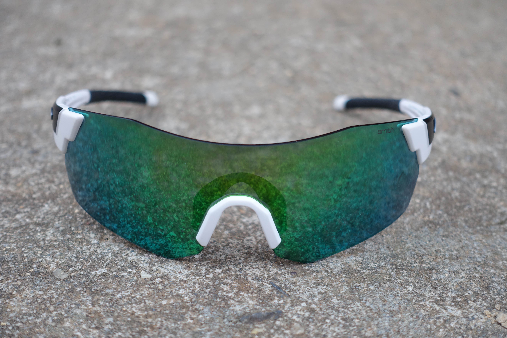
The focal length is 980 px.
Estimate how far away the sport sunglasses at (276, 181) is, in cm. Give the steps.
Opposite edges: (54, 141), (431, 150)
Physical size ≈ 15.2 cm
Size in the image = sqrt((431 - 54)^2 + (150 - 141)^2) = 377 px
Distance = focal length * physical size / size in the image = 980 * 15.2 / 377 = 39.5 cm
